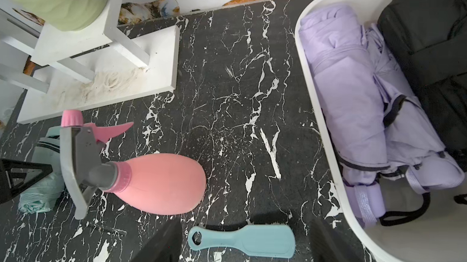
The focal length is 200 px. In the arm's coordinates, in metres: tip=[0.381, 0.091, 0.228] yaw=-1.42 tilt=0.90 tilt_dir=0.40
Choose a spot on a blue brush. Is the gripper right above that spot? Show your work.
Blue brush: pixel (261, 241)
Going straight down, the gripper lands at: (292, 213)
Gap right in the picture ≈ -0.040 m
Gap up in the picture ≈ -0.031 m
Picture right, in the arm's axes = (cos(yaw), sin(yaw)) = (cos(-1.42), sin(-1.42)) = (0.150, -0.989)
Picture up, in the arm's axes = (-sin(yaw), cos(yaw)) = (0.989, 0.150)
Move = gap right · picture right + gap up · picture up = -0.040 · (0.150, -0.989) + (-0.031) · (0.989, 0.150) = (-0.037, 0.035) m
Goal = tip + move = (0.381, 0.091) + (-0.037, 0.035) = (0.344, 0.126) m
Length of the move = √((-0.037)² + 0.035²) = 0.051 m
Lined up (within 0.02 m)? 0.051 ≥ 0.02, so no
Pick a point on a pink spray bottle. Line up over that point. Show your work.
Pink spray bottle: pixel (159, 181)
Going straight down, the gripper lands at: (292, 213)
Gap right in the picture ≈ -0.150 m
Gap up in the picture ≈ 0.033 m
Picture right, in the arm's axes = (cos(yaw), sin(yaw)) = (cos(-1.42), sin(-1.42)) = (0.150, -0.989)
Picture up, in the arm's axes = (-sin(yaw), cos(yaw)) = (0.989, 0.150)
Move = gap right · picture right + gap up · picture up = -0.150 · (0.150, -0.989) + 0.033 · (0.989, 0.150) = (0.010, 0.153) m
Goal = tip + move = (0.381, 0.091) + (0.010, 0.153) = (0.391, 0.244) m
Length of the move = √(0.010² + 0.153²) = 0.153 m
Lined up already (within 0.02 m)? 0.153 ≥ 0.02, so no
